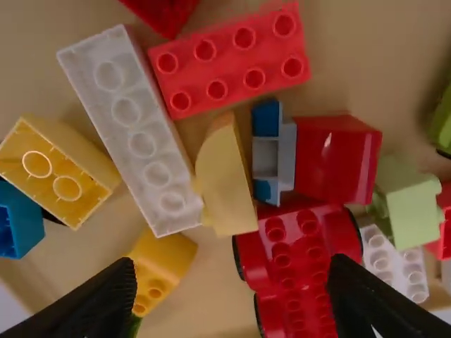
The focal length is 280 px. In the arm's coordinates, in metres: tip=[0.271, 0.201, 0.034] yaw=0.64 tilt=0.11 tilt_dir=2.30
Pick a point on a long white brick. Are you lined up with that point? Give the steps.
Long white brick: pixel (130, 127)
Spot straight below the gripper: (233, 221)
Offset right in the image ≈ -0.049 m
Offset up in the image ≈ 0.040 m
Image right, in the arm's axes = (cos(yaw), sin(yaw)) = (cos(0.64), sin(0.64)) = (0.802, 0.597)
Image up, in the arm's axes = (-sin(yaw), cos(yaw)) = (-0.597, 0.802)
Move = offset right × image right + offset up × image up = -0.049 × (0.802, 0.597) + 0.040 × (-0.597, 0.802) = (-0.063, 0.003) m
Target = tip + move = (0.271, 0.201) + (-0.063, 0.003) = (0.208, 0.204) m
Distance to move = √((-0.063)² + 0.003²) = 0.063 m
Lined up (within 0.02 m)? 0.063 ≥ 0.02, so no
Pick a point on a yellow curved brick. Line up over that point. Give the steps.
Yellow curved brick: pixel (225, 177)
Spot straight below the gripper: (233, 221)
Offset right in the image ≈ -0.004 m
Offset up in the image ≈ 0.022 m
Image right, in the arm's axes = (cos(yaw), sin(yaw)) = (cos(0.64), sin(0.64)) = (0.802, 0.597)
Image up, in the arm's axes = (-sin(yaw), cos(yaw)) = (-0.597, 0.802)
Move = offset right × image right + offset up × image up = -0.004 × (0.802, 0.597) + 0.022 × (-0.597, 0.802) = (-0.016, 0.015) m
Target = tip + move = (0.271, 0.201) + (-0.016, 0.015) = (0.255, 0.216) m
Distance to move = √((-0.016)² + 0.015²) = 0.022 m
Lined up before the move (within 0.02 m)? 0.022 ≥ 0.02, so no
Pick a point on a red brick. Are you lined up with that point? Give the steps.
Red brick: pixel (229, 63)
Spot straight below the gripper: (233, 221)
Offset right in the image ≈ -0.001 m
Offset up in the image ≈ 0.068 m
Image right, in the arm's axes = (cos(yaw), sin(yaw)) = (cos(0.64), sin(0.64)) = (0.802, 0.597)
Image up, in the arm's axes = (-sin(yaw), cos(yaw)) = (-0.597, 0.802)
Move = offset right × image right + offset up × image up = -0.001 × (0.802, 0.597) + 0.068 × (-0.597, 0.802) = (-0.041, 0.054) m
Target = tip + move = (0.271, 0.201) + (-0.041, 0.054) = (0.230, 0.255) m
Distance to move = √((-0.041)² + 0.054²) = 0.068 m
Lined up (within 0.02 m)? 0.068 ≥ 0.02, so no
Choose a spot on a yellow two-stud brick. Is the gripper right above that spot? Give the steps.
Yellow two-stud brick: pixel (60, 170)
Spot straight below the gripper: (233, 221)
Offset right in the image ≈ -0.080 m
Offset up in the image ≈ 0.023 m
Image right, in the arm's axes = (cos(yaw), sin(yaw)) = (cos(0.64), sin(0.64)) = (0.802, 0.597)
Image up, in the arm's axes = (-sin(yaw), cos(yaw)) = (-0.597, 0.802)
Move = offset right × image right + offset up × image up = -0.080 × (0.802, 0.597) + 0.023 × (-0.597, 0.802) = (-0.078, -0.029) m
Target = tip + move = (0.271, 0.201) + (-0.078, -0.029) = (0.193, 0.172) m
Distance to move = √((-0.078)² + (-0.029)²) = 0.083 m
Lined up (within 0.02 m)? 0.083 ≥ 0.02, so no
